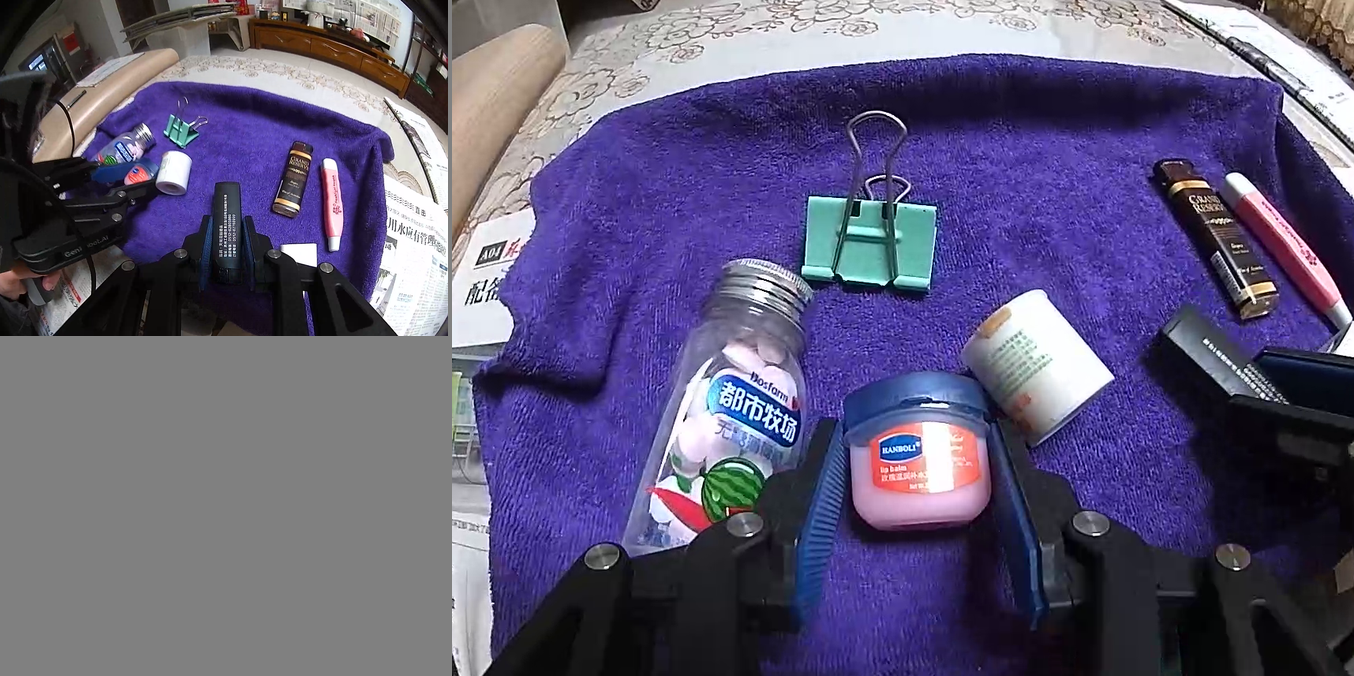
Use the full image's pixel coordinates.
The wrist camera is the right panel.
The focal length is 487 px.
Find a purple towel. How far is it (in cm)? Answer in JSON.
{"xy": [1002, 140], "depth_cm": 20.0}
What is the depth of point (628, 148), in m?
0.160
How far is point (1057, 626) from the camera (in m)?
0.064
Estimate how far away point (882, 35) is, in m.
0.269
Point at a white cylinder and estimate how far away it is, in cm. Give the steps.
Location: (1034, 365)
Edge pixels: (991, 314), (1073, 412)
Size in pixels = sqrt((1073 - 991)**2 + (412 - 314)**2) = 128 px
Actual size ~ 3.1 cm
Depth = focal length * actual size / size in pixels = 487 * 3.1 / 128 = 11.8 cm
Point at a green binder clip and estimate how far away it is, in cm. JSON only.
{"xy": [872, 239], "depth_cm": 15.0}
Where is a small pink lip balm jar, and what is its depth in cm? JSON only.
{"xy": [916, 459], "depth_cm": 10.6}
